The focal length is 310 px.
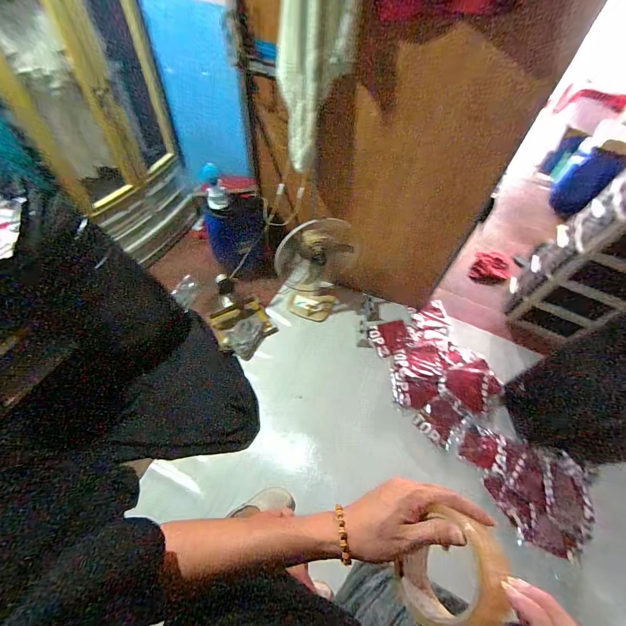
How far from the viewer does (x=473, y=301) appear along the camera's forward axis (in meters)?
1.963

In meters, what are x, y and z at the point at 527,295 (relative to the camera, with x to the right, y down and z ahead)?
(1.172, -0.098, 1.675)

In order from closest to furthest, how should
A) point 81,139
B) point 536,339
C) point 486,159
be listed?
point 486,159, point 81,139, point 536,339

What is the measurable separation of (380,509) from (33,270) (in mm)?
1252

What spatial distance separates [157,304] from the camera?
1510mm

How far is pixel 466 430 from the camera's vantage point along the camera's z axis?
1.433 meters

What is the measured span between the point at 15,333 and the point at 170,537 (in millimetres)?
1089

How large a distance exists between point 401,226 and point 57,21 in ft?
4.998

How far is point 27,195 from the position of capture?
942 mm

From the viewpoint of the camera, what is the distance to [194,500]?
123.6 cm

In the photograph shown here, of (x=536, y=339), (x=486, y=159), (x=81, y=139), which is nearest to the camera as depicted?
(x=486, y=159)

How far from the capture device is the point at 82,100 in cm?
124.8

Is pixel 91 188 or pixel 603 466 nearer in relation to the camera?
pixel 603 466

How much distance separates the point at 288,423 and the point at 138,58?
1.788 meters

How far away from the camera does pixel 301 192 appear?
1.569 metres

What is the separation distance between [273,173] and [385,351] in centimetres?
114.0

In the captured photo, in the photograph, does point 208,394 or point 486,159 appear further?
point 208,394

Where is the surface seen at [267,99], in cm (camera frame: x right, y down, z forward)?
(-21.5, -100.8, 145.4)

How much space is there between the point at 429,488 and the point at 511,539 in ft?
4.574

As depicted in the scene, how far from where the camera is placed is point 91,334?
1.234m

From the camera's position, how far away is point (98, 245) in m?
1.211

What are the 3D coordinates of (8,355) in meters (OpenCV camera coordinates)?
(-0.986, 0.136, 0.995)
